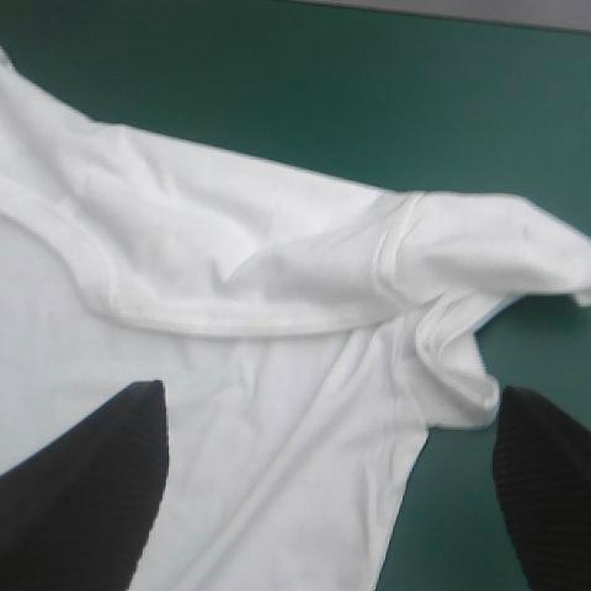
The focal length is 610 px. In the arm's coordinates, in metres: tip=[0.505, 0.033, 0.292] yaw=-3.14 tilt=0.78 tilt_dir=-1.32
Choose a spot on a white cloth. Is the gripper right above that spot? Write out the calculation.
White cloth: at (305, 308)
Spot straight below the gripper: (417, 482)
Offset right in the image ~ -0.062 m
Offset up in the image ~ 0.098 m
Image right, in the arm's axes = (cos(yaw), sin(yaw)) = (cos(-3.14), sin(-3.14)) = (-1.000, -0.002)
Image up, in the arm's axes = (-sin(yaw), cos(yaw)) = (0.002, -1.000)
Move = offset right * image right + offset up * image up = -0.062 * (-1.000, -0.002) + 0.098 * (0.002, -1.000) = (0.062, -0.098) m
Target = tip + move = (0.505, 0.033) + (0.062, -0.098) = (0.567, -0.065) m
Length of the move = sqrt(0.062**2 + (-0.098)**2) = 0.116 m
Lined up (within 0.02 m)? 0.116 >= 0.02, so no
